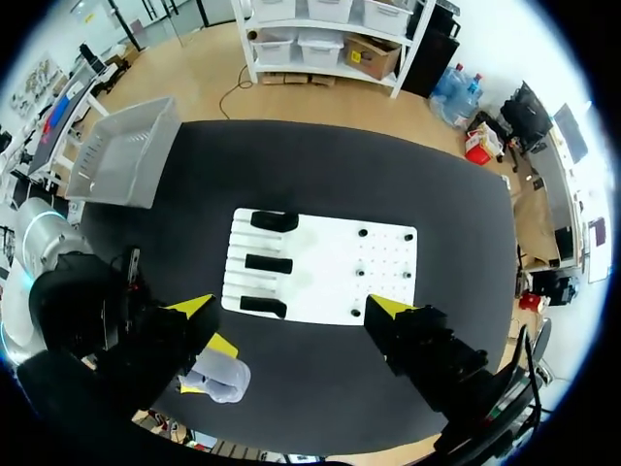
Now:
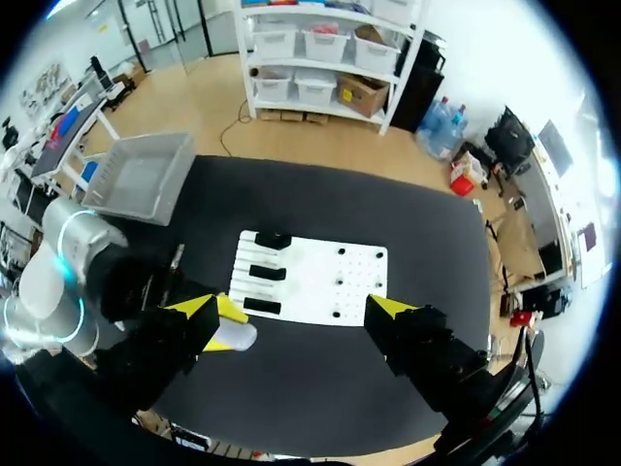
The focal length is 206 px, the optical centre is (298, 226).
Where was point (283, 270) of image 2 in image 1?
[289, 261]
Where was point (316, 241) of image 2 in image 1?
[331, 219]
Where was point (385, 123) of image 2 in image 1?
[397, 87]
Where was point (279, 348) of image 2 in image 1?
[286, 351]
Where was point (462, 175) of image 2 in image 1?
[478, 145]
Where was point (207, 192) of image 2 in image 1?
[194, 164]
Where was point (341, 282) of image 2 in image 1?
[362, 272]
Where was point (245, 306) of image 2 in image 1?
[242, 306]
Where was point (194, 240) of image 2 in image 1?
[181, 224]
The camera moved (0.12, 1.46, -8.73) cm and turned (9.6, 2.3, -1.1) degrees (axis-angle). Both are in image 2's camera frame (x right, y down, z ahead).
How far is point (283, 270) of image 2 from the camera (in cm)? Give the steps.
Match in image 1: (289, 261)
Lens distortion: small
With the camera's turn undone = (289, 261) rotated by (-9.6, -2.3, 1.1) degrees = (279, 298)
Shift in y = 298 - 270 = 28 px
Pixels from centre = 298 - 226 = 72 px
Depth = (focal length * move down - pixels from centre * move ahead) / shift = (206 * 1.46 - 72 * (-8.73)) / 28 = (300.76 - (-628.56)) / 28 = 929.32 / 28 = 33.2 cm
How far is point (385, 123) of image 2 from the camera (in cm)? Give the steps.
Match in image 1: (397, 87)
Lens distortion: too large to triangulate
Estimated depth: about 145.2 cm
